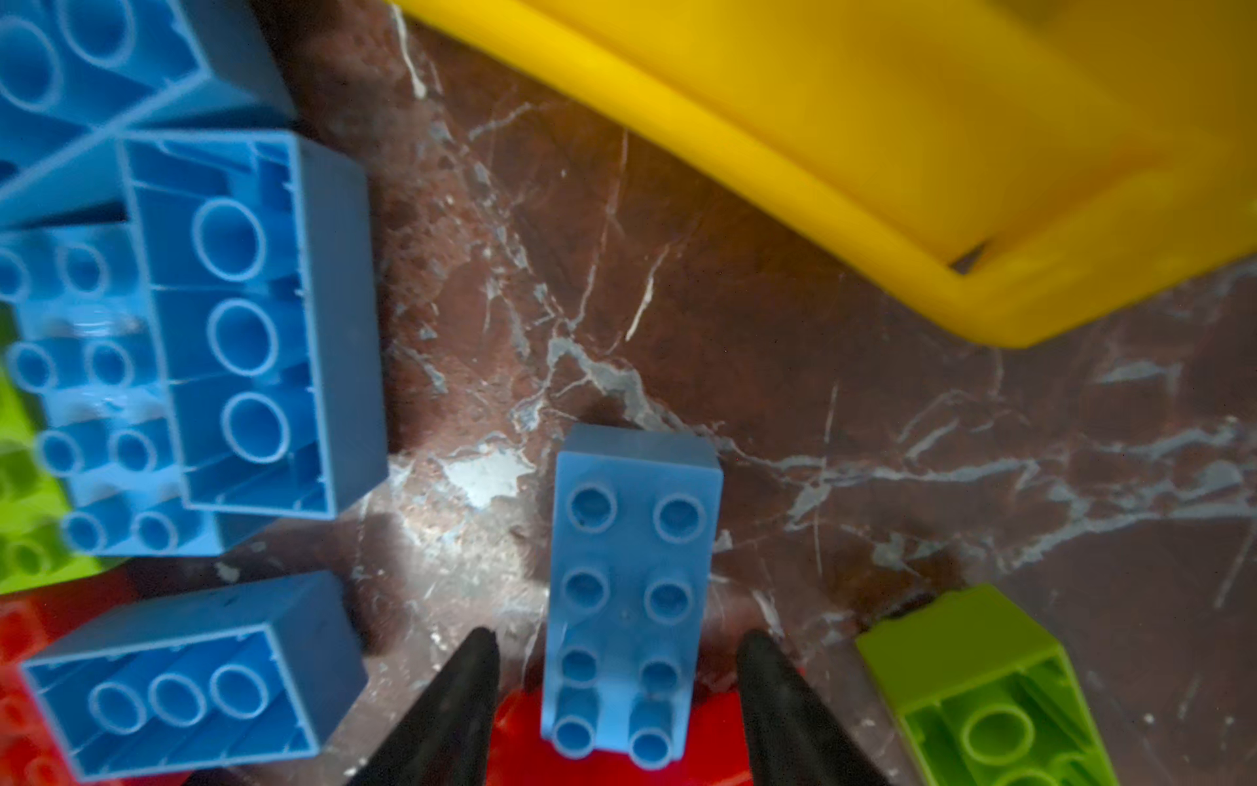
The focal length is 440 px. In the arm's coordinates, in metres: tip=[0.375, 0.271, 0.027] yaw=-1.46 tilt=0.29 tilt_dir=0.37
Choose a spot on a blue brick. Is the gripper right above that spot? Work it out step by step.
Blue brick: at (637, 559)
Spot straight below the gripper: (616, 647)
Offset right in the picture ≈ 0.005 m
Offset up in the picture ≈ 0.023 m
Picture right, in the arm's axes = (cos(yaw), sin(yaw)) = (cos(-1.46), sin(-1.46)) = (0.111, -0.994)
Picture up, in the arm's axes = (-sin(yaw), cos(yaw)) = (0.994, 0.111)
Move = offset right * picture right + offset up * picture up = 0.005 * (0.111, -0.994) + 0.023 * (0.994, 0.111) = (0.023, -0.002) m
New position = tip + move = (0.375, 0.271) + (0.023, -0.002) = (0.398, 0.269) m
Length of the move = sqrt(0.023^2 + (-0.002)^2) = 0.023 m
Lined up (within 0.02 m)? 0.023 >= 0.02, so no
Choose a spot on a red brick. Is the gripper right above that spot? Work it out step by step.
Red brick: at (517, 743)
Spot straight below the gripper: (616, 647)
Offset right in the picture ≈ -0.023 m
Offset up in the picture ≈ -0.029 m
Picture right, in the arm's axes = (cos(yaw), sin(yaw)) = (cos(-1.46), sin(-1.46)) = (0.111, -0.994)
Picture up, in the arm's axes = (-sin(yaw), cos(yaw)) = (0.994, 0.111)
Move = offset right * picture right + offset up * picture up = -0.023 * (0.111, -0.994) + (-0.029) * (0.994, 0.111) = (-0.031, 0.020) m
New position = tip + move = (0.375, 0.271) + (-0.031, 0.020) = (0.344, 0.291) m
Length of the move = sqrt((-0.031)^2 + 0.020^2) = 0.037 m
Lined up (within 0.02 m)? 0.037 >= 0.02, so no
